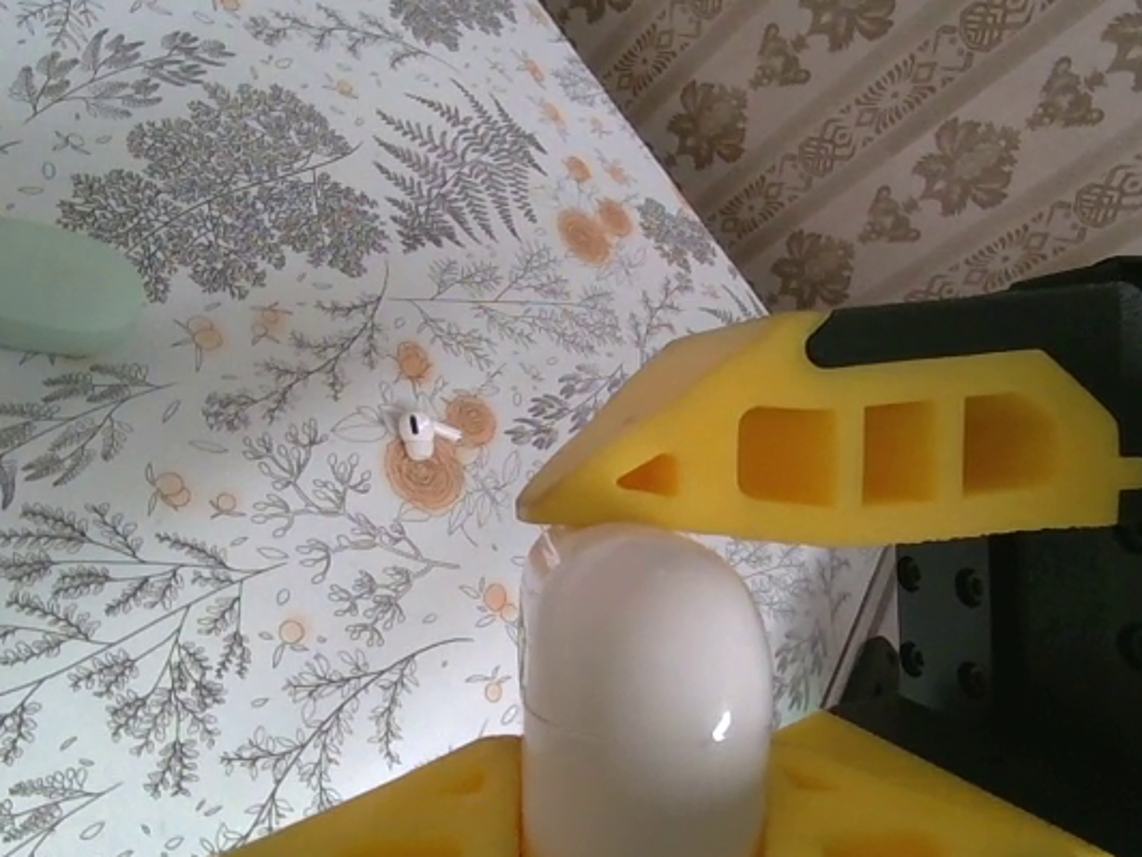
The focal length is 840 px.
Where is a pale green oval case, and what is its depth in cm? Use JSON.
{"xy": [37, 284], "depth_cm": 27.6}
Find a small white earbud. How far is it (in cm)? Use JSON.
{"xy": [421, 432], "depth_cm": 38.2}
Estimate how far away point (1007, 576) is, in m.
0.131
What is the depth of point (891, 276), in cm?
64.3
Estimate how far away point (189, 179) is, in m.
0.357
